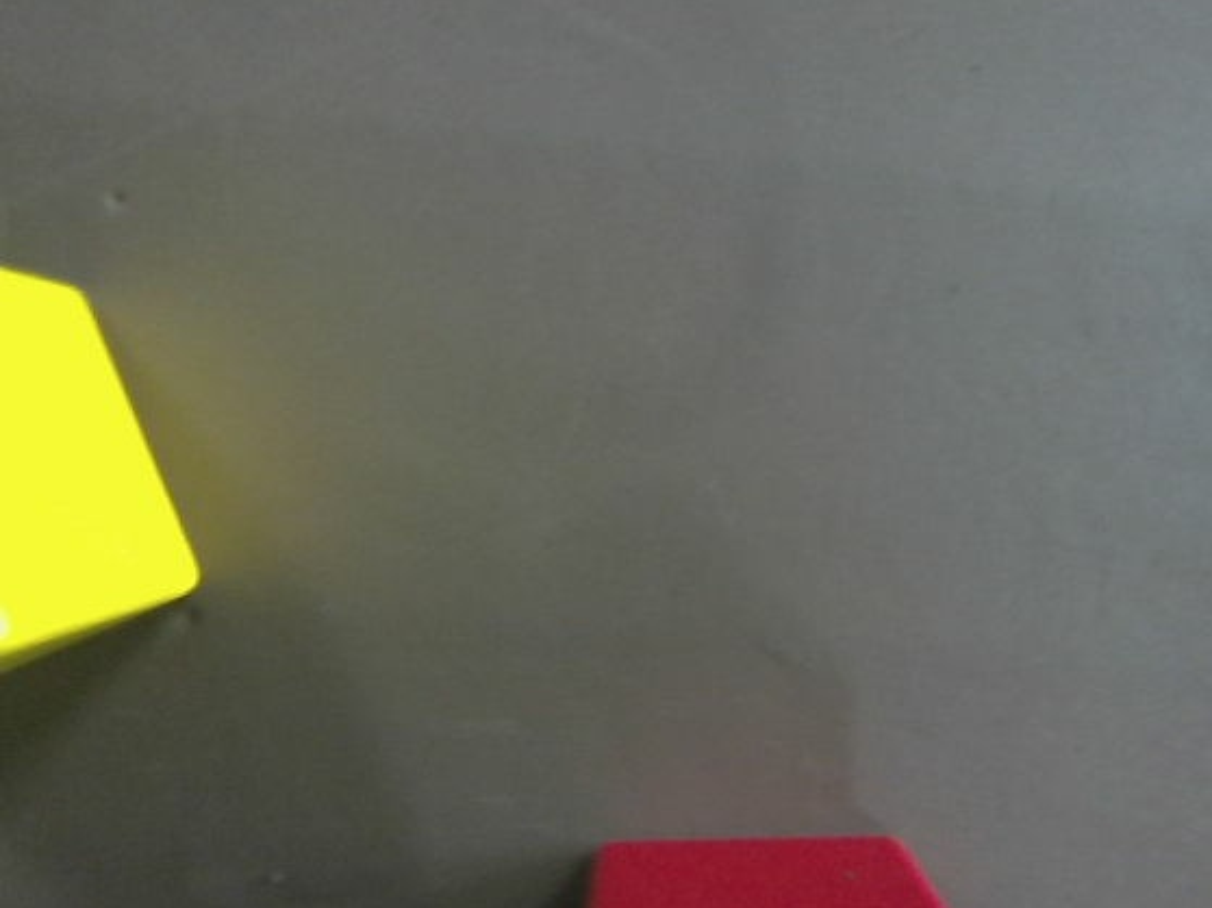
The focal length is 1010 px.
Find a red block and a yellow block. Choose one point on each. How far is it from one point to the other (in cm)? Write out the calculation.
Red block: at (841, 900), depth: about 13.6 cm
Yellow block: at (94, 548), depth: about 12.7 cm
Offset across the image: about 10.7 cm
Depth offset = 13.6 - 12.7 = 0.9 cm
Total distance = sqrt(offset across the image^2 + depth offset^2) = sqrt(10.7^2 + 0.9^2) = 10.7 cm
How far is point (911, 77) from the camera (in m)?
0.16
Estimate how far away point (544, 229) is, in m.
0.16
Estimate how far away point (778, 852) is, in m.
0.15
